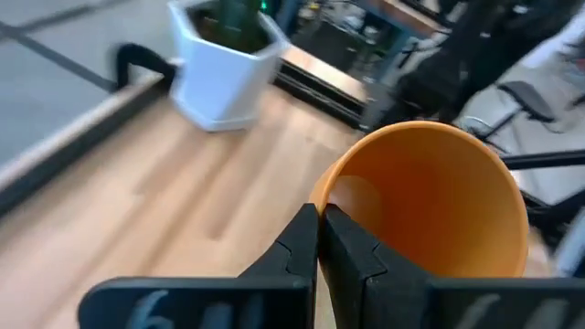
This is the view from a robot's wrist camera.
Question: pixel (189, 176) vs pixel (14, 232), which is further away
Answer in a sentence.
Answer: Of the two, pixel (189, 176) and pixel (14, 232), the farther is pixel (189, 176).

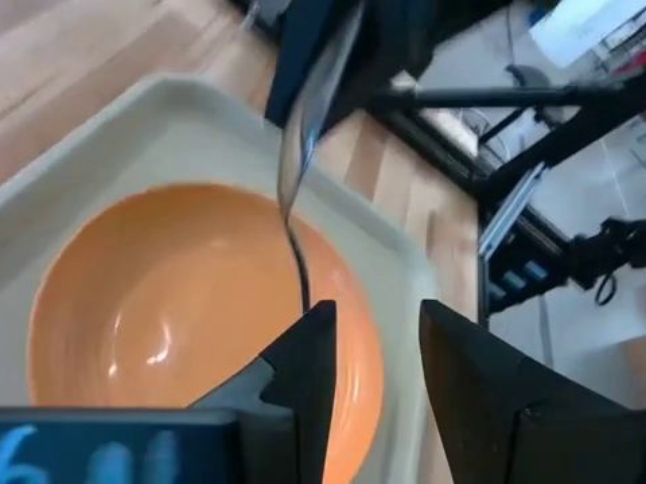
Question: pixel (125, 36) vs pixel (15, 246), which is further away
Answer in a sentence.
Answer: Of the two, pixel (125, 36) and pixel (15, 246), the farther is pixel (125, 36).

